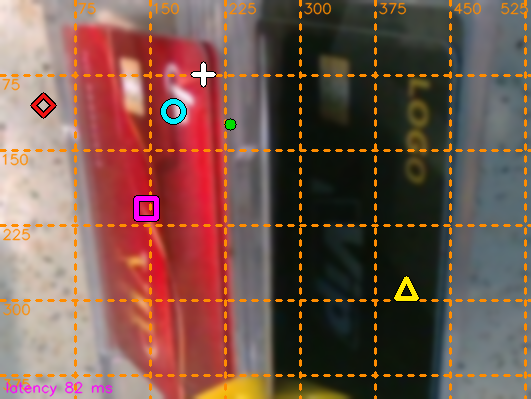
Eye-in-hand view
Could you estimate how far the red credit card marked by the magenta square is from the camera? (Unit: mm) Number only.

121

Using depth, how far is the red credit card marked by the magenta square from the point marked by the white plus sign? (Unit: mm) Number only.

36

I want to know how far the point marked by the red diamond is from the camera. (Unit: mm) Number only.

151

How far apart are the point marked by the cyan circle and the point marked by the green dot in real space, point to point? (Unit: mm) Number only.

14

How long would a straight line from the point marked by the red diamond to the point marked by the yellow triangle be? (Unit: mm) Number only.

103

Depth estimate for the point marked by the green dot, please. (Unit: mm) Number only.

96

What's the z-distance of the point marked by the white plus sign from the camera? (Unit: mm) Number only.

96

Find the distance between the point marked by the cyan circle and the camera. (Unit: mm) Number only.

105

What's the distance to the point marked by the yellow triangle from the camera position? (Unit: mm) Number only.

95

